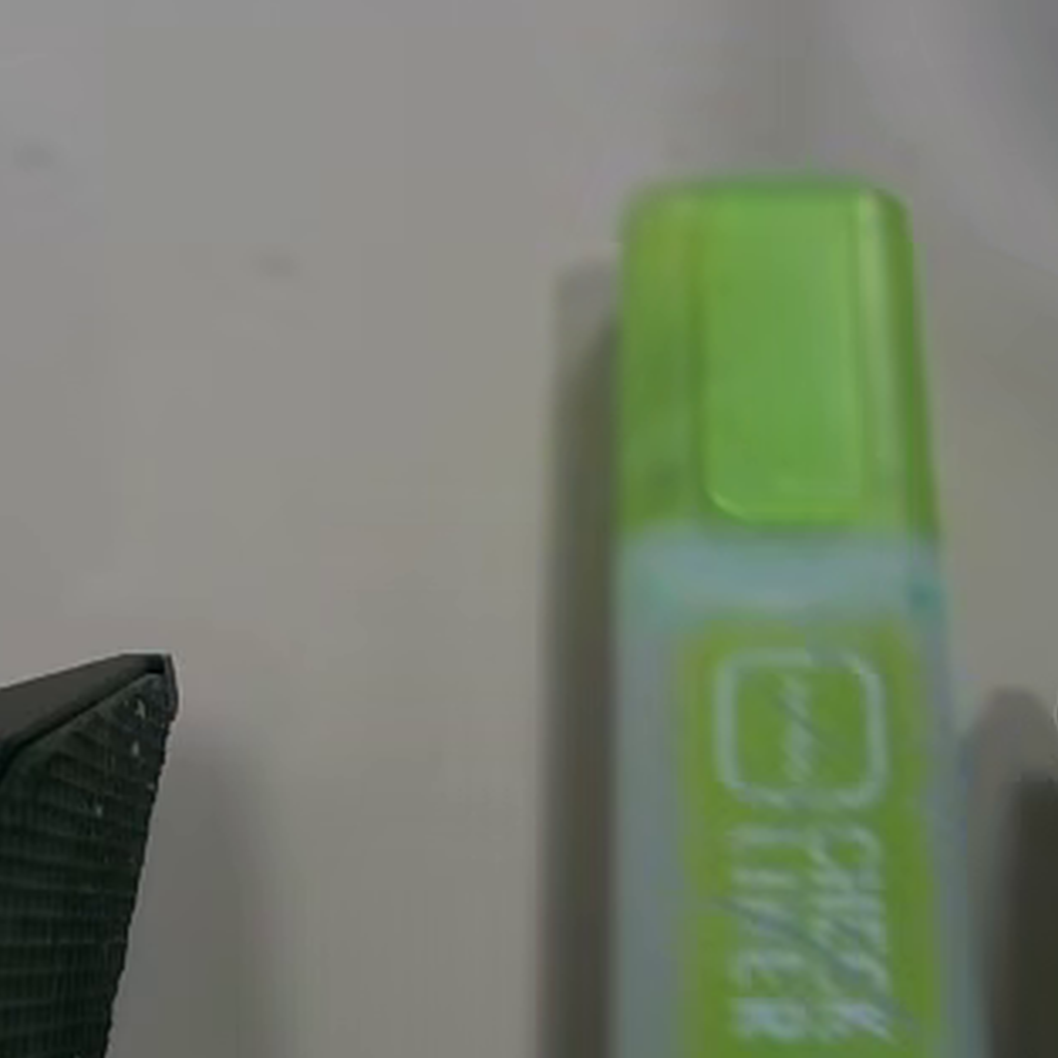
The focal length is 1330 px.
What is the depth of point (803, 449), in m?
0.089
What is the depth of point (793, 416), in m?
0.090
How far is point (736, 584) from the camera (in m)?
0.086
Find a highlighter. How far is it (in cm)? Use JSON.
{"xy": [783, 928], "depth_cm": 7.7}
